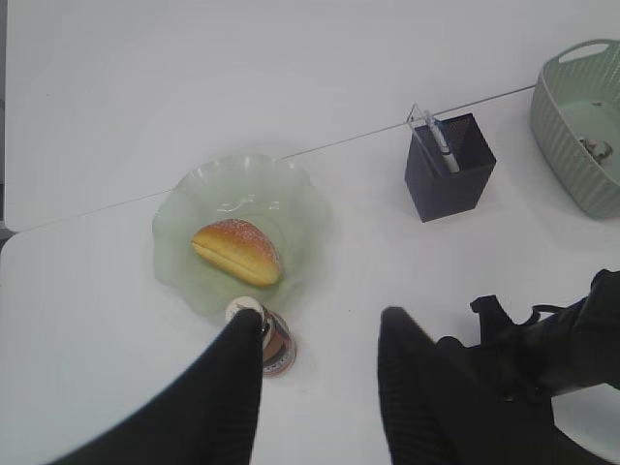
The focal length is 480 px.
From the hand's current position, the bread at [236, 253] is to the left.
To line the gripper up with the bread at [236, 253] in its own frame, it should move 9.0 centimeters to the left and 16.3 centimeters down.
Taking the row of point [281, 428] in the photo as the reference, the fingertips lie above it.
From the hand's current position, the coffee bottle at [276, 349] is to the left.
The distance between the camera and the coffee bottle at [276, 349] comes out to 46.1 centimeters.
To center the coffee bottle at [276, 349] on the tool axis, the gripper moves 3.7 centimeters to the left and 21.2 centimeters down.
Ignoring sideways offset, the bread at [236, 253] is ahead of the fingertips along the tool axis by 39.5 centimeters.
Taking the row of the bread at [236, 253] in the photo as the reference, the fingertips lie below it.
